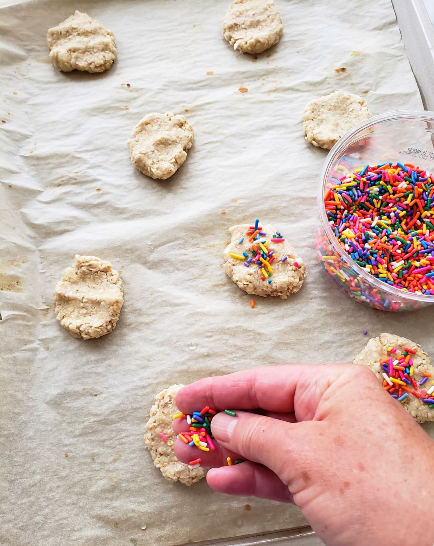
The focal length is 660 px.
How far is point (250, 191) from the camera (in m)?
0.491
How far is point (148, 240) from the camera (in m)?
0.480
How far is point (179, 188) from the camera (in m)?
0.495
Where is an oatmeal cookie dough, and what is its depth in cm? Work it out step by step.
Location: (164, 447)
Edge pixels: (157, 395), (178, 481)
Size in the image = sqrt((178 - 157)**2 + (481 - 395)**2) = 89 px
Physical size ~ 5.8 cm
Depth = focal length * physical size / size in the image = 660 * 5.8 / 89 = 43.0 cm
